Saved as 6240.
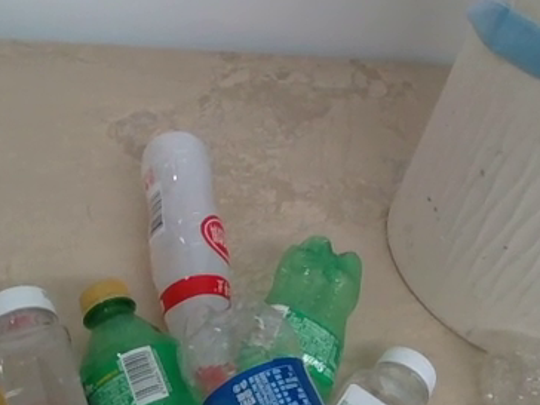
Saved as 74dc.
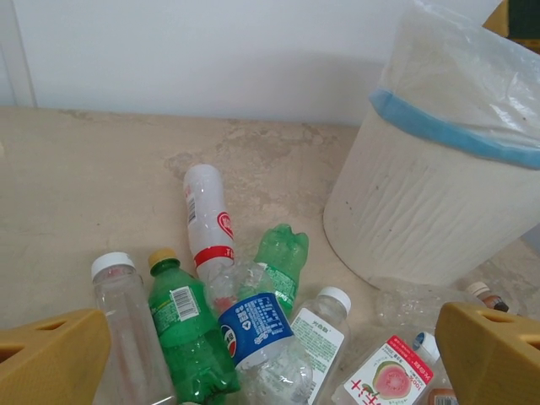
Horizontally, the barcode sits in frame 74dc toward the left.
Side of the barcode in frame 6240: left.
